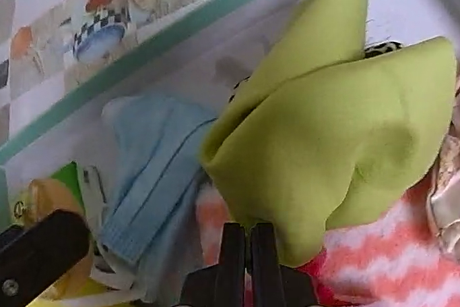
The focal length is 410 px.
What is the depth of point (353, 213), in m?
0.14
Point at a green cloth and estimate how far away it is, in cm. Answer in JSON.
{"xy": [329, 132], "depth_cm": 11.8}
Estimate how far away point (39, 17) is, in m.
0.30
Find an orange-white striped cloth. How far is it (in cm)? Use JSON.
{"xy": [386, 272], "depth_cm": 14.2}
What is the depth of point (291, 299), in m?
0.09
